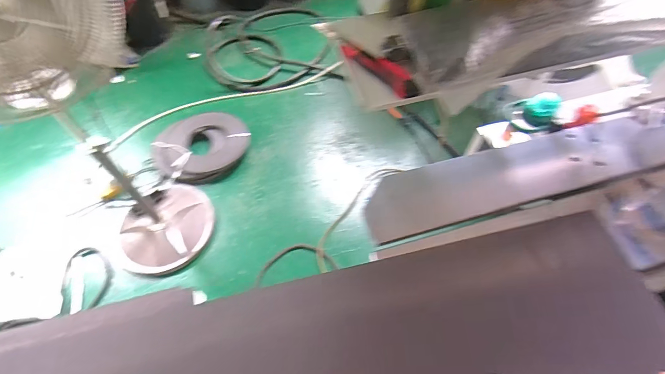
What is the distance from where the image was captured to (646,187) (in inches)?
30.60

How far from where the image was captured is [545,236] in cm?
51.4

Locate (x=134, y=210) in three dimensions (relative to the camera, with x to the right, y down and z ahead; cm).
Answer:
(-85.4, 10.3, 152.5)

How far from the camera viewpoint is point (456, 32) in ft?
1.727

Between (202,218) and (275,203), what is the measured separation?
32.2 cm

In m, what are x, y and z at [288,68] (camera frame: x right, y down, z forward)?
(-0.258, -0.697, 2.084)

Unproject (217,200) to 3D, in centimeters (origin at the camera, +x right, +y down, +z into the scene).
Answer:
(-54.9, 6.4, 168.6)

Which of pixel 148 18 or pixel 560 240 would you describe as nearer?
pixel 560 240

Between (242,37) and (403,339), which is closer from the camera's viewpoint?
(403,339)

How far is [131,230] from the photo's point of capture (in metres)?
1.521

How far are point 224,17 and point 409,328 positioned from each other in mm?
2156

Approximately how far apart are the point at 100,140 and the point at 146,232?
0.498 m

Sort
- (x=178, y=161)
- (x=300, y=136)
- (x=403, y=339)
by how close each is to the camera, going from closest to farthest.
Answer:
(x=403, y=339)
(x=178, y=161)
(x=300, y=136)

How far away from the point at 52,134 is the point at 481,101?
2250 millimetres

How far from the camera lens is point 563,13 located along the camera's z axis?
1.788 feet

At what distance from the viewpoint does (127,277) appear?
4.666 feet

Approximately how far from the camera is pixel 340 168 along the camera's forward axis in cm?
169.6

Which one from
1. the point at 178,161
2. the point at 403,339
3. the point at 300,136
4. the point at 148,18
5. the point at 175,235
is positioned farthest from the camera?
the point at 148,18

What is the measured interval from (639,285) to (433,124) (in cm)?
139.8

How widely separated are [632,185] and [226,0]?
2.419 m

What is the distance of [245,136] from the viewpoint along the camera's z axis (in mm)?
1782

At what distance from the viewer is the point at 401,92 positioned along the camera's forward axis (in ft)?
1.637

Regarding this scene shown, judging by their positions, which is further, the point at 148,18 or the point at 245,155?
the point at 148,18
